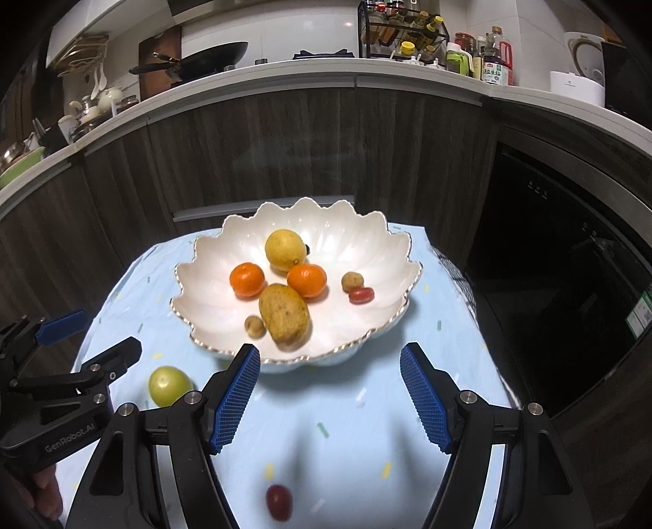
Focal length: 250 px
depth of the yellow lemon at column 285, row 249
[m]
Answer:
0.311
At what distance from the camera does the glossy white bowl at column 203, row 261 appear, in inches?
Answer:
12.0
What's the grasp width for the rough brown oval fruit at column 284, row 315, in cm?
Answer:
4.8
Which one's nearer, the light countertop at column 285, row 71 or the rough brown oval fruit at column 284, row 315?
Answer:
rough brown oval fruit
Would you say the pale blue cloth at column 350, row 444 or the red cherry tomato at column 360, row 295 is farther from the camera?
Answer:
red cherry tomato
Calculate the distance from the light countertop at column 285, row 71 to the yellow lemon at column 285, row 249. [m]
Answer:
0.464
